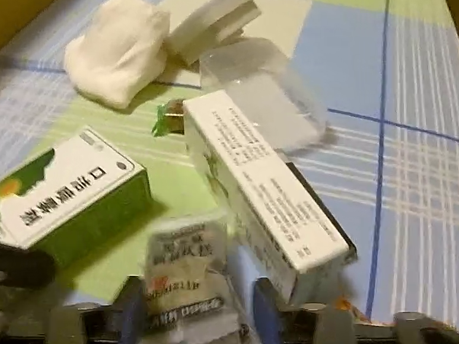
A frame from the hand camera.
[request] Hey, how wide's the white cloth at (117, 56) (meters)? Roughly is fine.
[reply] Around 0.08 m.
